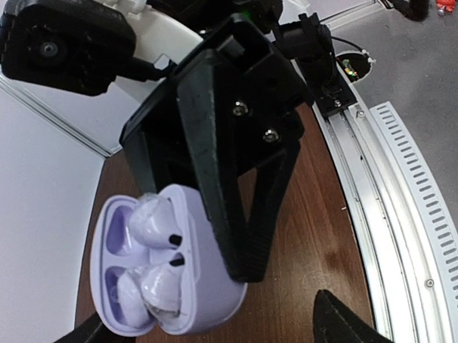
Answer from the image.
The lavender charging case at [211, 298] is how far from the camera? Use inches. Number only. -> 2.6
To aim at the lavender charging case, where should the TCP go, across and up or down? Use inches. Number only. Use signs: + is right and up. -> [-0.2, +1.1]
